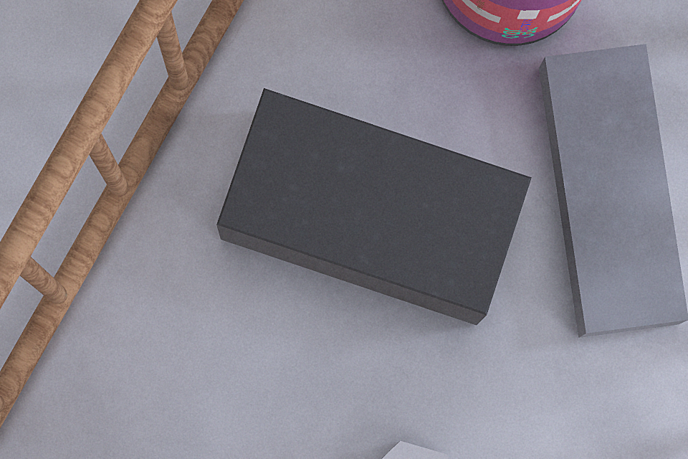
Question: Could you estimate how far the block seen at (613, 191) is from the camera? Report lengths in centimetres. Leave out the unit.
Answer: 80.9

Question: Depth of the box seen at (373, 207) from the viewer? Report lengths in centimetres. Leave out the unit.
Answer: 78.1

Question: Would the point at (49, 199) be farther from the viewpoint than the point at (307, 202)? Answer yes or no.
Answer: No.

